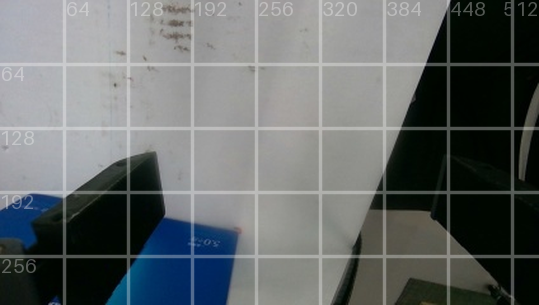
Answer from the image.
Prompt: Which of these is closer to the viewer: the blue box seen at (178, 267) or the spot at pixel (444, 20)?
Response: blue box seen at (178, 267)

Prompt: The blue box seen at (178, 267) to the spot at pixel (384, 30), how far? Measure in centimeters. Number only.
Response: 29.6

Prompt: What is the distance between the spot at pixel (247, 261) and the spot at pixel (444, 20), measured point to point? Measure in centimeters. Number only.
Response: 39.7

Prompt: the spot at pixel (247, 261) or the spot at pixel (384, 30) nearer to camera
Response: spot at pixel (384, 30)

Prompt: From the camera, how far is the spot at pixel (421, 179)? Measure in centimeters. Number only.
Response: 43.0

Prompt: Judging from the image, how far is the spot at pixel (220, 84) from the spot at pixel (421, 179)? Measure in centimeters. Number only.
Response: 34.4

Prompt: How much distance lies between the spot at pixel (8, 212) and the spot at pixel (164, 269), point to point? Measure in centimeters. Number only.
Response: 17.8

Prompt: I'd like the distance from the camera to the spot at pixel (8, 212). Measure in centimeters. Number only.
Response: 28.1

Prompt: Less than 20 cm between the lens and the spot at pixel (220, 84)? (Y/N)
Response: N.

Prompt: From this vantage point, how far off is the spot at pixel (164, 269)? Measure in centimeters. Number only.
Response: 25.8

